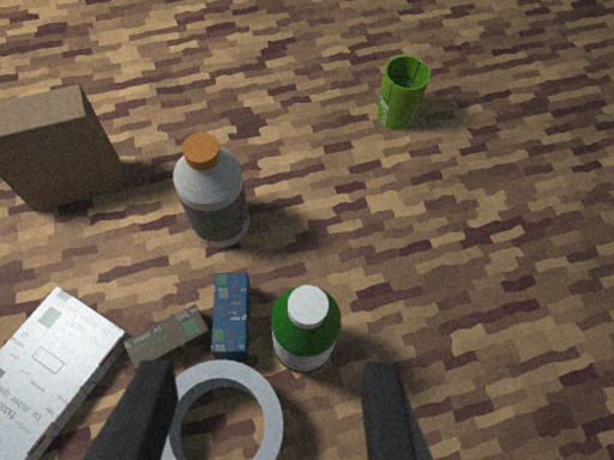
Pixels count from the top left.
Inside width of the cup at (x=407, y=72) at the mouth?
4.5 centimeters
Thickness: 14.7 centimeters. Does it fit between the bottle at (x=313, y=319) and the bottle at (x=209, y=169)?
No
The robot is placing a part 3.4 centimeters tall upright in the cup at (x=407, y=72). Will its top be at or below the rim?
Yes
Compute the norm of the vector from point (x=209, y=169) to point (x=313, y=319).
15.4 centimeters
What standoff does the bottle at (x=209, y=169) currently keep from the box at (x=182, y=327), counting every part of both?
6.9 centimeters
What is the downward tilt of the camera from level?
64 degrees
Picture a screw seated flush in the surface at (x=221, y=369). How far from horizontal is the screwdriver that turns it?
90 degrees
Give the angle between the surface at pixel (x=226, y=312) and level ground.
0 degrees
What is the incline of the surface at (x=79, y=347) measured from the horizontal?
0 degrees
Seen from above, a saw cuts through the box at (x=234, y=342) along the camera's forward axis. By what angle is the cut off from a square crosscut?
88 degrees
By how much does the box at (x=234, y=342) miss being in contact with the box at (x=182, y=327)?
0.5 centimeters
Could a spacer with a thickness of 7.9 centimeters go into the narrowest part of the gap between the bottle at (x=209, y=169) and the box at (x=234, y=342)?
No
